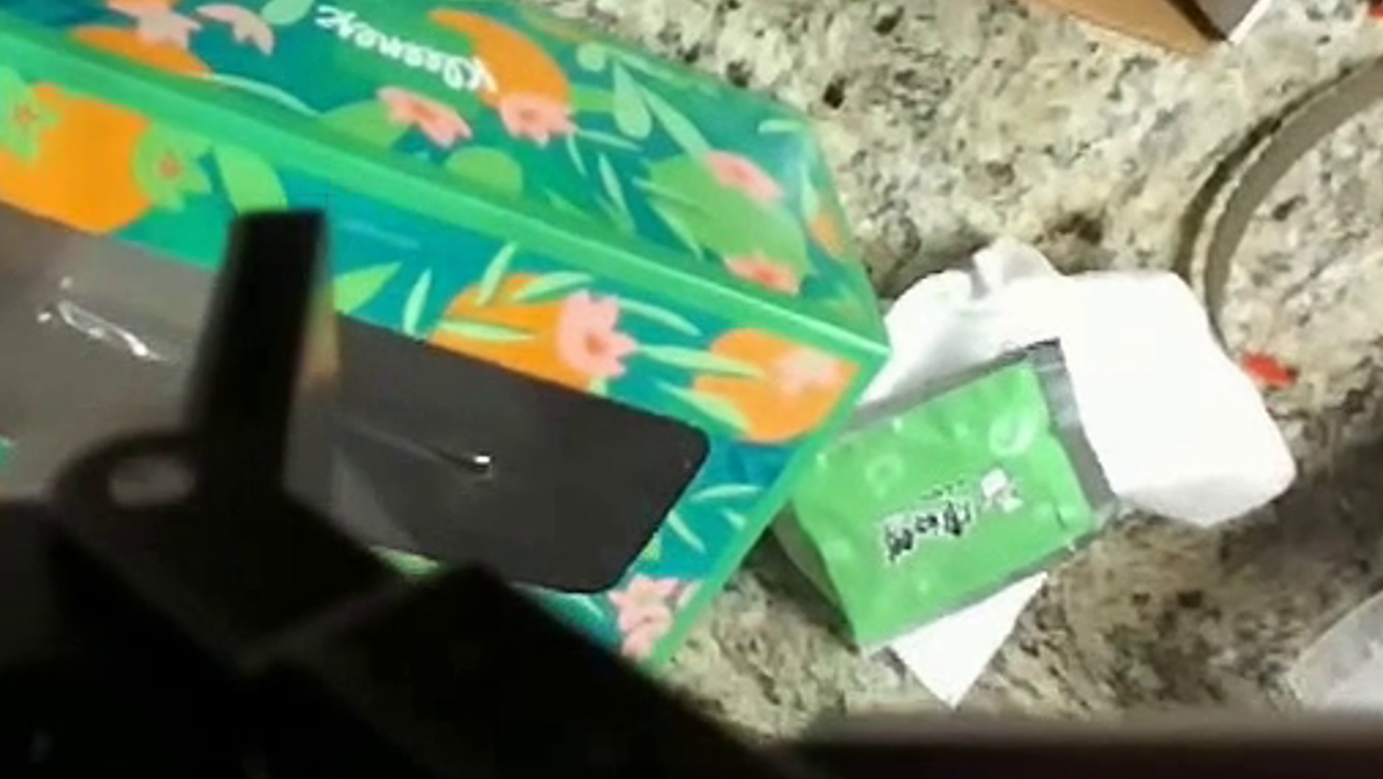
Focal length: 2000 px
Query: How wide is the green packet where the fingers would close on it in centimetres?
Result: About 8.0 cm
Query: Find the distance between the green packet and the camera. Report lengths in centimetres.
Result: About 51.8 cm
